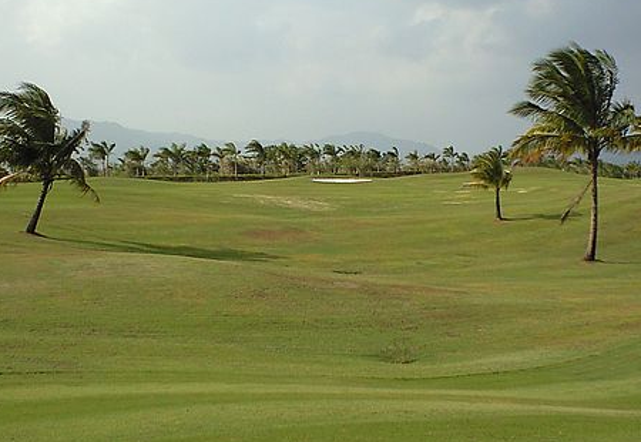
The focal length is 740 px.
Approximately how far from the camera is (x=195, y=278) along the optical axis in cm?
2464

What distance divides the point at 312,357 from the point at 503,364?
462 centimetres

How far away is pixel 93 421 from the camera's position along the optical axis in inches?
452

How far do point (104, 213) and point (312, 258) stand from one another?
22.1 meters

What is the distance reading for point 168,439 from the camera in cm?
1027

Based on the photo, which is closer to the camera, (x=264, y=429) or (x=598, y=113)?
(x=264, y=429)

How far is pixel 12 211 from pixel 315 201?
1134 inches

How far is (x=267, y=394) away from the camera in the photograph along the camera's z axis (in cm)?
1352

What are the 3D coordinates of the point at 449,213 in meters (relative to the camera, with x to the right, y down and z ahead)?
(11.13, -0.67, 63.25)

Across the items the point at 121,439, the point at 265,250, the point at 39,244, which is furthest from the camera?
the point at 265,250

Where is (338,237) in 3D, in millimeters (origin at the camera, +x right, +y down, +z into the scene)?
(1348, 1164, 53313)

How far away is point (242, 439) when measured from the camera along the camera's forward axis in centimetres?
1026

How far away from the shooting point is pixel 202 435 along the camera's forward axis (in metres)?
10.5

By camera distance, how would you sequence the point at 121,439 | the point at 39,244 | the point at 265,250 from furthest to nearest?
the point at 265,250 > the point at 39,244 > the point at 121,439

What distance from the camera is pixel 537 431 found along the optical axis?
34.0ft

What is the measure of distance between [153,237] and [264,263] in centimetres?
1159

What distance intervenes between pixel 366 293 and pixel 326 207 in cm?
4596

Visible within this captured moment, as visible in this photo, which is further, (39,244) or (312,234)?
(312,234)

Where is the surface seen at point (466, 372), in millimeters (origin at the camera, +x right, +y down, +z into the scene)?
(3371, 3484, 16960)

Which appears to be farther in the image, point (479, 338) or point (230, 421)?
point (479, 338)

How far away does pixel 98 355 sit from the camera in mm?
17413

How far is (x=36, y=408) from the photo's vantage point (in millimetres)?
12358

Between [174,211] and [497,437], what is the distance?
183ft
